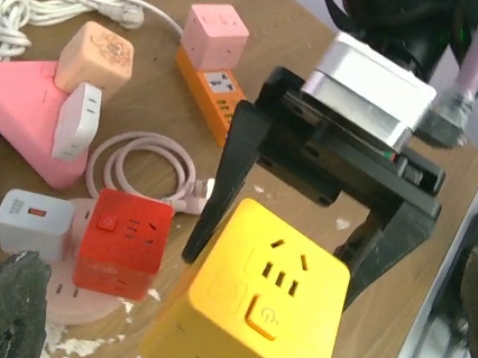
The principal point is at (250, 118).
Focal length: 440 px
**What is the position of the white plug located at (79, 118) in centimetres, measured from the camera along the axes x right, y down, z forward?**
(-14.6, 0.0, 37.2)

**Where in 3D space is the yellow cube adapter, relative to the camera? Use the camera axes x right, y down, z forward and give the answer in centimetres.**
(0.0, 7.1, 15.8)

